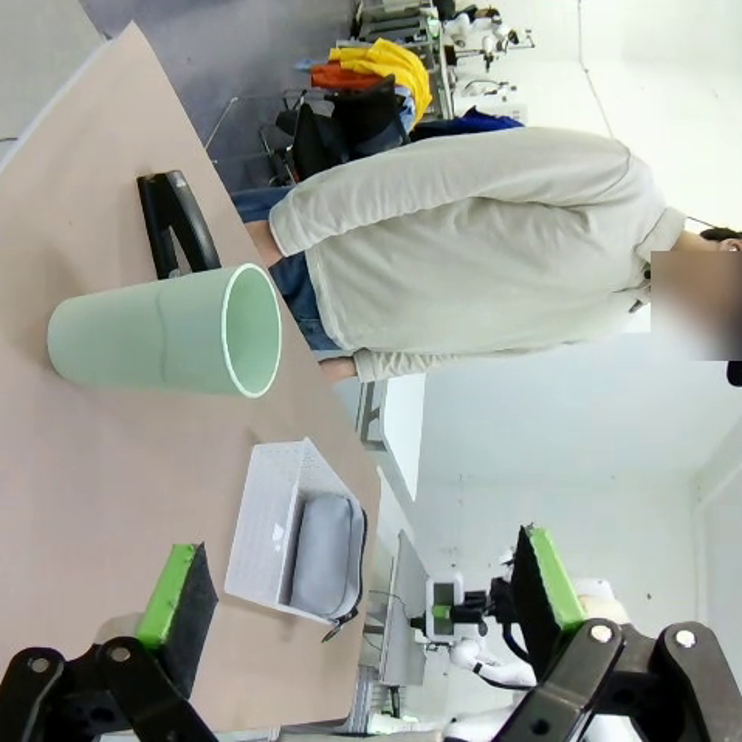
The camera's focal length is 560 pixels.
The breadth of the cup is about 73 mm.
